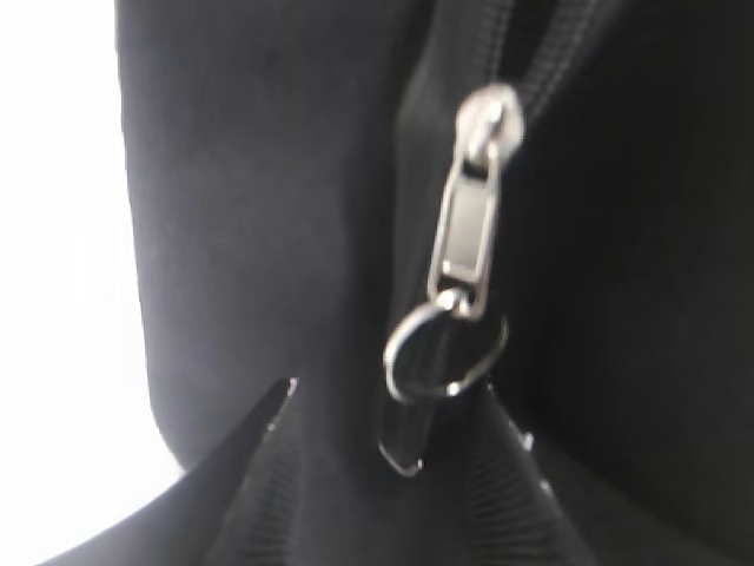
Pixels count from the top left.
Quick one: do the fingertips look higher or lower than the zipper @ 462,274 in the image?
lower
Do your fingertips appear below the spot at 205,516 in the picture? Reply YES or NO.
NO
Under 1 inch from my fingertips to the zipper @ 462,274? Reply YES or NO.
NO
